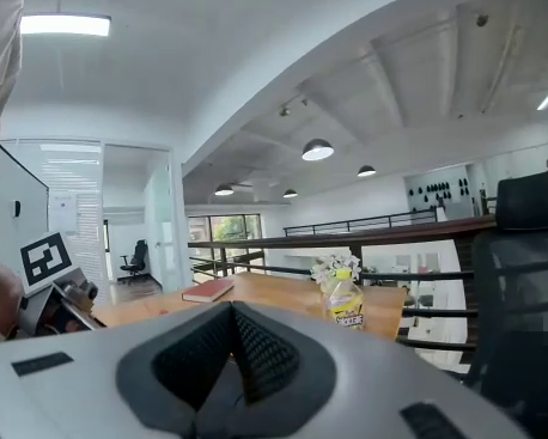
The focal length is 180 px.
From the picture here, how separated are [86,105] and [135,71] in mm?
829

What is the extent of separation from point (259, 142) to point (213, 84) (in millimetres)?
2692

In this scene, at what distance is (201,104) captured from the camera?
1910 millimetres

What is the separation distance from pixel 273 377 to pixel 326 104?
437.7 centimetres

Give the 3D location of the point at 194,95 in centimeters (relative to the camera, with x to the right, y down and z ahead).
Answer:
(-103.7, -174.9, 203.8)

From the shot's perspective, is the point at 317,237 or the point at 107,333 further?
the point at 317,237

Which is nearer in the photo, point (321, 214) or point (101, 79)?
point (101, 79)

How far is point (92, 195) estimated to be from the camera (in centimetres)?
135.8

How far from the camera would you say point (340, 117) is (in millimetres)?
3946

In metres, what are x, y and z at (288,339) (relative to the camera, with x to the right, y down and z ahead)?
(0.008, 0.052, 0.072)

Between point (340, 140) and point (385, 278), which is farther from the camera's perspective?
point (340, 140)

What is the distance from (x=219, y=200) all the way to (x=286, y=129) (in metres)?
2.78

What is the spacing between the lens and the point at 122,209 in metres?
3.37

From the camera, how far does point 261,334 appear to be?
8.1cm

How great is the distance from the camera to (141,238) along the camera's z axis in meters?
3.85

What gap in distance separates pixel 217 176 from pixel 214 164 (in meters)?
0.37

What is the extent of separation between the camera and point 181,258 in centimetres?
212.8

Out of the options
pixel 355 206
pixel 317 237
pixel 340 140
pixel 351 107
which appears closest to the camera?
pixel 317 237

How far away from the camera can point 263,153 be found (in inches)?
195.82

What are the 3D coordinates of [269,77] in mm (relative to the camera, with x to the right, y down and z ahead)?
(11, -1056, 1147)

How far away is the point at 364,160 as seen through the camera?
5.16 m

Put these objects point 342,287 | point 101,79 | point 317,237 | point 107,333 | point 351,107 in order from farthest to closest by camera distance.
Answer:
1. point 351,107
2. point 101,79
3. point 317,237
4. point 342,287
5. point 107,333

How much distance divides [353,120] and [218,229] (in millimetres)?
5135
